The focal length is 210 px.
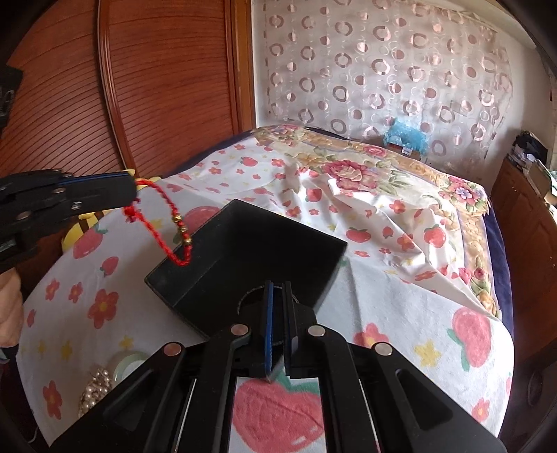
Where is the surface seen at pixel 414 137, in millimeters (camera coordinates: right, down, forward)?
(1134, -809, 1374)

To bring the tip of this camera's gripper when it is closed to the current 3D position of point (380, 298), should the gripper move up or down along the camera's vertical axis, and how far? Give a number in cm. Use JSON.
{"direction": "down", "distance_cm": 2.9}

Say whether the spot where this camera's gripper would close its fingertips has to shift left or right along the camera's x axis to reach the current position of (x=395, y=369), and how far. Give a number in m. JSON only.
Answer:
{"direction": "right", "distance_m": 0.039}

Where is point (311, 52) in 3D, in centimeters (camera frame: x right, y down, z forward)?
(29.9, -159.2, 134.0)

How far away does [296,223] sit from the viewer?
196 mm

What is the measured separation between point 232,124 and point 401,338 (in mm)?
1298

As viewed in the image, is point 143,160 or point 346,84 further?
point 346,84

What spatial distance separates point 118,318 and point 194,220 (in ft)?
0.566

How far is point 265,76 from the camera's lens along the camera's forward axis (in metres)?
1.694

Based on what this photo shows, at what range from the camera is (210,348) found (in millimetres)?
66

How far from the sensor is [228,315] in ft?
0.616

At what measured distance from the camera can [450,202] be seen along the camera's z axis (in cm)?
77.5

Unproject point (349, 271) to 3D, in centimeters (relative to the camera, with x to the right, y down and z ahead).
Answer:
(7.9, 3.9, 22.5)

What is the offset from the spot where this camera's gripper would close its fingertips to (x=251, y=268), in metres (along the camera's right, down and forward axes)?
(-0.029, -0.001, 0.099)

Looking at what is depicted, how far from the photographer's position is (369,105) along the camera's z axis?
4.795 ft

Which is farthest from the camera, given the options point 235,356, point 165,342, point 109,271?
point 109,271

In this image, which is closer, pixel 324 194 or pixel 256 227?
pixel 256 227

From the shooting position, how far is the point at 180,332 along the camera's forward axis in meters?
0.177

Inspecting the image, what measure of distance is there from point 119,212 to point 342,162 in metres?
0.973

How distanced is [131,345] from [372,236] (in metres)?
0.633

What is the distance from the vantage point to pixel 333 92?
153.1 cm

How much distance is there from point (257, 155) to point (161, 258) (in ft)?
2.718

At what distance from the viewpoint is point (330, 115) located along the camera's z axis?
1.700 metres

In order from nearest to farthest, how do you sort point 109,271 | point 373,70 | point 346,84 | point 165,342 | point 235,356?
point 235,356 < point 165,342 < point 109,271 < point 373,70 < point 346,84

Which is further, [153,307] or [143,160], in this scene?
[143,160]

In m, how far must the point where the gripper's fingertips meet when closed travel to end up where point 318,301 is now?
0.032

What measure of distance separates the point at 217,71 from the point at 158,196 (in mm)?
940
